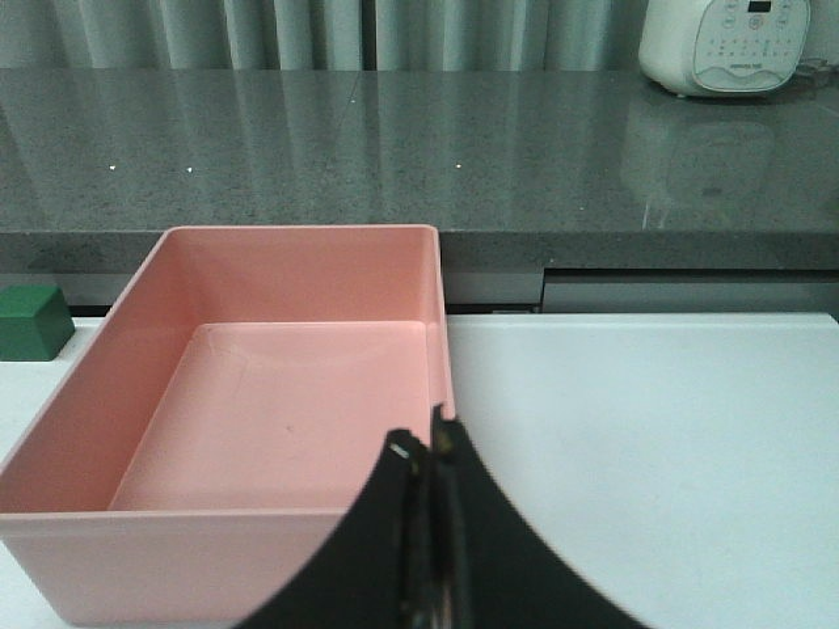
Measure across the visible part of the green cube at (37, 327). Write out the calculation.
Physical size ≈ 6.6 cm
Edges: (37, 286), (37, 359)
Apparent size = 359 − 286 = 73 px
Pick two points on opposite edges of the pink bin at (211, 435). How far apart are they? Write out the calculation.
Physical size ≈ 36.7 cm
Edges: (42, 591), (407, 226)
Apparent size = √((407 − 42)² + (591 − 226)²) = 516 px
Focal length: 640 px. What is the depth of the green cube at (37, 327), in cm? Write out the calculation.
Distance = focal length × physical size / apparent size = 640 × 6.6 / 73 = 57.9 cm
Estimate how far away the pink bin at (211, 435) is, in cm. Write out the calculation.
Distance = focal length × physical size / apparent size = 640 × 36.7 / 516 = 45.5 cm
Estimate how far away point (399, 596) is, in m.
0.067
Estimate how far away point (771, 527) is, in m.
0.426
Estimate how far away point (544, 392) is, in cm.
53.9
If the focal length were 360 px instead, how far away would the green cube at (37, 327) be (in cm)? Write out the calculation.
Distance = focal length × physical size / apparent size = 360 × 6.6 / 73 = 32.5 cm
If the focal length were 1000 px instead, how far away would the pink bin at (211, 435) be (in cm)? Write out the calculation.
Distance = focal length × physical size / apparent size = 1000 × 36.7 / 516 = 71.1 cm
